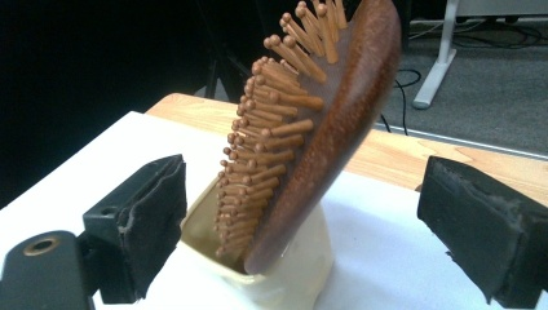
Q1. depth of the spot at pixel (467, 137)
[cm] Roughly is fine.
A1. ~108 centimetres

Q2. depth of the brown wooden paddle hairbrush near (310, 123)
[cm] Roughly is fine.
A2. ~10 centimetres

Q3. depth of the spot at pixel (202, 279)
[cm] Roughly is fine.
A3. ~27 centimetres

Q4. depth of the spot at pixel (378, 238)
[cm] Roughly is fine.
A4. ~26 centimetres

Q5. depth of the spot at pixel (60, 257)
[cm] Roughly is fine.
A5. ~5 centimetres

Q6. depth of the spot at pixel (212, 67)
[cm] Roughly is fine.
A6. ~149 centimetres

